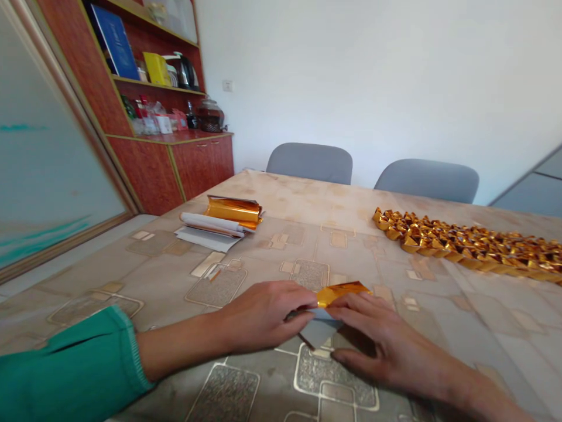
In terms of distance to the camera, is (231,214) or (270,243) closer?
(270,243)

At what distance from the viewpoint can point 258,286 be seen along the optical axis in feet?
0.79

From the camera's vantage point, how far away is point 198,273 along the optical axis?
12.46 inches

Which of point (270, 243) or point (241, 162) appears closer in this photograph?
point (270, 243)

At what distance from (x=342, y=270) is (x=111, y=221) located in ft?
5.57

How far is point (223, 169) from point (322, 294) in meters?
1.68

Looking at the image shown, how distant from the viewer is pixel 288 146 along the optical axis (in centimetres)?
85.3

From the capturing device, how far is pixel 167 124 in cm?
130.9

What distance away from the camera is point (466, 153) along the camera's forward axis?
1508mm

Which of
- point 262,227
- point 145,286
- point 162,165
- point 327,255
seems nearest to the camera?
point 145,286

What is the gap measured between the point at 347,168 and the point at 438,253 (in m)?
0.62

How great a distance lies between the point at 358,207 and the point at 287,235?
1.003 ft

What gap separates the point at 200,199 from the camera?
0.54 metres

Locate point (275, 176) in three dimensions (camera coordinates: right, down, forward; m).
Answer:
(-0.023, -0.193, 0.781)

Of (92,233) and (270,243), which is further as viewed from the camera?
(92,233)

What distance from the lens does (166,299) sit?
0.901ft

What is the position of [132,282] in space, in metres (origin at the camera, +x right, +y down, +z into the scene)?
(-0.220, 0.141, 0.294)

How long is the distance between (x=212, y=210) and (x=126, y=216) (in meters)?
1.48

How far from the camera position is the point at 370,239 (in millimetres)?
437

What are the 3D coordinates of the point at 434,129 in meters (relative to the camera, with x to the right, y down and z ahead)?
(1.289, -0.906, 1.449)

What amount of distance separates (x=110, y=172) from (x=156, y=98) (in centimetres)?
74.5

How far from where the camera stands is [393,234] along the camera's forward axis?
43.7 centimetres

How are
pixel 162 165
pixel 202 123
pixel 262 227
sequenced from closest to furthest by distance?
pixel 262 227 → pixel 162 165 → pixel 202 123
